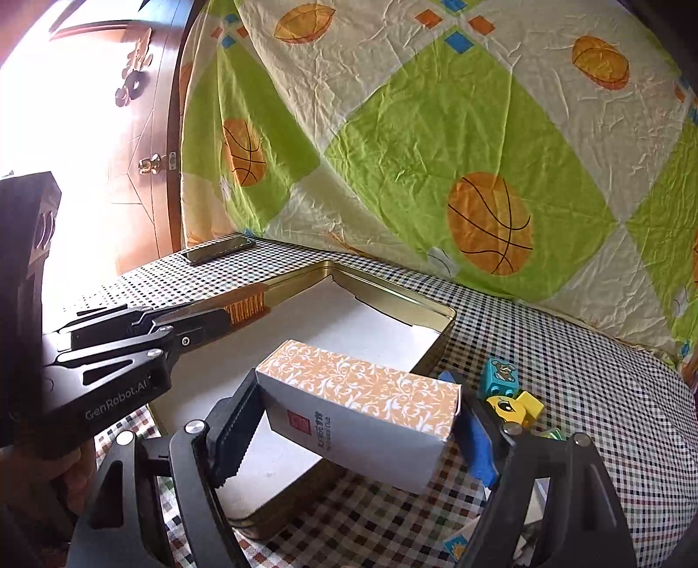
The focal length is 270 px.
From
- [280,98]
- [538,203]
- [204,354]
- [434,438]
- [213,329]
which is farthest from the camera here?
[280,98]

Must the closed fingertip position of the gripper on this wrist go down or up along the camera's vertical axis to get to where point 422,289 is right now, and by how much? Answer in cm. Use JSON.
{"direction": "up", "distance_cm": 5.5}

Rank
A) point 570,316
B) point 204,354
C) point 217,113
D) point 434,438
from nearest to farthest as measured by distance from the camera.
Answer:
point 434,438, point 204,354, point 570,316, point 217,113

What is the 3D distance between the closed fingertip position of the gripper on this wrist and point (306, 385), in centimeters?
4.1

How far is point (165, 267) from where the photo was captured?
17.05 inches

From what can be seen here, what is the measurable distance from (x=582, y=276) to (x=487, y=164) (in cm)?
24.7

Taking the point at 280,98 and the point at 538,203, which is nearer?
the point at 538,203

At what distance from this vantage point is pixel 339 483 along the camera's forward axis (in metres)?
0.157

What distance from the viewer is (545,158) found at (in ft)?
0.941

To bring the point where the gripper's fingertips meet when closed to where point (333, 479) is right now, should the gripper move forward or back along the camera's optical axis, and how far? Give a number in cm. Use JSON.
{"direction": "forward", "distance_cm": 2.3}

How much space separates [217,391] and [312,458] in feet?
0.334

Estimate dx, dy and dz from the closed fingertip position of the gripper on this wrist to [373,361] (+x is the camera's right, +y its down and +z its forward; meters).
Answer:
(0.021, 0.026, 0.141)

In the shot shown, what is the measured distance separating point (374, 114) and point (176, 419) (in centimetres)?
48.7

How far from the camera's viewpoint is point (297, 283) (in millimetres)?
351

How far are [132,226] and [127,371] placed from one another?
1.062 meters

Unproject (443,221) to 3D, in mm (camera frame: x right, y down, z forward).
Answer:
(148, -128, 403)

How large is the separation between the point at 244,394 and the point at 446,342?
0.248 m

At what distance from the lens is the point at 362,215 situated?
48.0cm

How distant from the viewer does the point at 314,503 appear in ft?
0.463

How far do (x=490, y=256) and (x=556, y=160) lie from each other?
0.666 ft

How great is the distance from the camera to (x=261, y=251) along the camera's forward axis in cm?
53.0

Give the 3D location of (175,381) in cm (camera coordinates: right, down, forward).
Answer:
(-16.4, 7.5, 20.2)

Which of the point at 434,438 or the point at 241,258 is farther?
the point at 241,258

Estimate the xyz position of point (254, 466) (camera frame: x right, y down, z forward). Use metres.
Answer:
(-0.069, 0.116, 0.154)

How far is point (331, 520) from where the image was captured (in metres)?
0.129

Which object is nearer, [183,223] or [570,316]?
[570,316]

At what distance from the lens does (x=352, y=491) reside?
15.0cm
